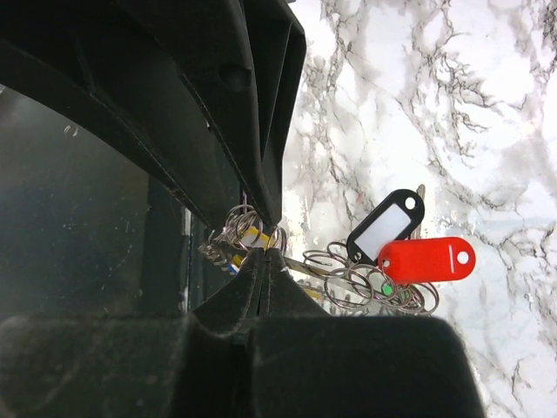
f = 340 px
The longest visible dimension of the oval key tag at 399,213 is 4.7 centimeters.
The red tag at 411,261 has a width of 2.1 centimeters.
The longest measurement of the red tag at 411,261 is around 4.8 centimeters.
The estimated width of the oval key tag at 399,213 is 1.8 centimeters.
The camera is separated from the oval key tag at 399,213 by 17.5 centimeters.
